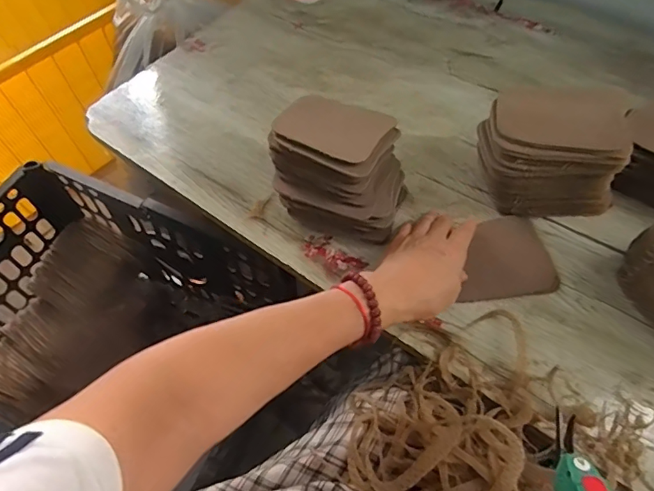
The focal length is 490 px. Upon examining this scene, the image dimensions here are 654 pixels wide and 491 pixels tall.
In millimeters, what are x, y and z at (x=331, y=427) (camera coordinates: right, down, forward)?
(4, 171, 459)

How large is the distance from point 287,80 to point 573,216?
41.5 centimetres

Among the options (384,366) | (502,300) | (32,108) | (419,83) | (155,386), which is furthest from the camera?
(32,108)

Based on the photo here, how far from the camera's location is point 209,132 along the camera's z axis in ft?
2.066

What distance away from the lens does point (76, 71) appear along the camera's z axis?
3.656 ft

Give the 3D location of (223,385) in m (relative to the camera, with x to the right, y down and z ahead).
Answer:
(-0.070, 0.094, 0.326)

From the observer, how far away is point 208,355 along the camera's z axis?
1.076ft

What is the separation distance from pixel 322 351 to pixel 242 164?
1.002 ft

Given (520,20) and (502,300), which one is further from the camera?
(520,20)

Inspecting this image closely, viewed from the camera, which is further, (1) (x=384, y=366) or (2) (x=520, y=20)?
(2) (x=520, y=20)

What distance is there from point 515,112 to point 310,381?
25.99 inches

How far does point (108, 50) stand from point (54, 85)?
146mm

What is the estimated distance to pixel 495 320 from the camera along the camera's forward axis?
1.559 feet

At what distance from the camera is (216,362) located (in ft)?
1.077

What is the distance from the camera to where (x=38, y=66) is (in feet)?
3.401

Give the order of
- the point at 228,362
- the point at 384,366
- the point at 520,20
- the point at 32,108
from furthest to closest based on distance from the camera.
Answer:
the point at 32,108 → the point at 520,20 → the point at 384,366 → the point at 228,362

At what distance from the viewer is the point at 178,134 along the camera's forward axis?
0.628 m

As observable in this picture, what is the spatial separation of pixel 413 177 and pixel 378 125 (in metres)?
0.103

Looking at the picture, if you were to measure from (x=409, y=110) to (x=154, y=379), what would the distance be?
475 mm

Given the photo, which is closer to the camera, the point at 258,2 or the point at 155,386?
the point at 155,386

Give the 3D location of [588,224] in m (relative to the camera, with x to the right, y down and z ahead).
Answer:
(0.298, -0.024, 0.555)

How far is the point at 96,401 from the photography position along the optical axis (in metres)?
0.285

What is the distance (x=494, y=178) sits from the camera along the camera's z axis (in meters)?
0.505
